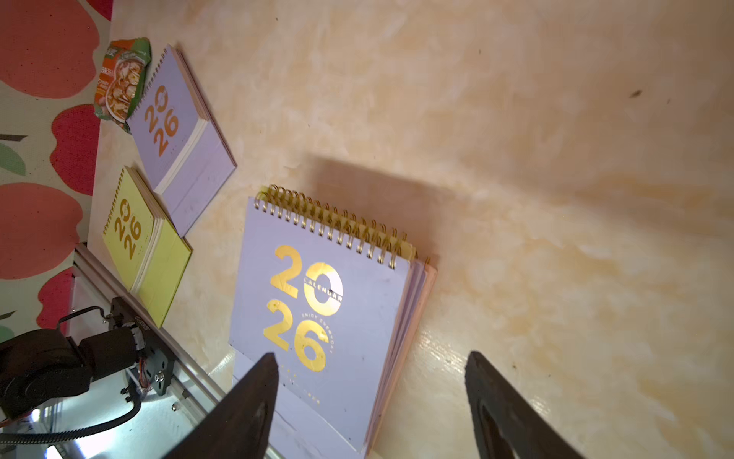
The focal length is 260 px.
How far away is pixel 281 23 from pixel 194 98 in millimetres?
158

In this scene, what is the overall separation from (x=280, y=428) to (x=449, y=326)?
18.5 cm

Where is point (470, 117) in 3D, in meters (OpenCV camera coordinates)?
(0.081, -0.077, 0.204)

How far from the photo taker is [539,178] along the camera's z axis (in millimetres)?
184

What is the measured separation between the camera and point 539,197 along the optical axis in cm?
18.4

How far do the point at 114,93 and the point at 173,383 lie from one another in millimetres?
450

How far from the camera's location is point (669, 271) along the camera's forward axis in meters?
0.156

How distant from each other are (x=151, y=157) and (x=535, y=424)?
520mm

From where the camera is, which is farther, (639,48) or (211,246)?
(211,246)

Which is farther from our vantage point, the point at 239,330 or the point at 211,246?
the point at 211,246

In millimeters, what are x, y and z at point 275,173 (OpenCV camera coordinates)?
(-107, -53, 296)

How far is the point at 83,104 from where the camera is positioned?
0.521 metres

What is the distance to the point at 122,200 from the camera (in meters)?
0.445

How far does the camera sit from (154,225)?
1.296 feet

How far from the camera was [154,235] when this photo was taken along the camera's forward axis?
40.2 centimetres

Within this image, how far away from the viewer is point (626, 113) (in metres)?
0.163

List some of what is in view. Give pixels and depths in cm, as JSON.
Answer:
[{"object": "green snack packet", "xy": [119, 79], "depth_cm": 42.6}]

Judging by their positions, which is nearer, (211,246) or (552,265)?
(552,265)
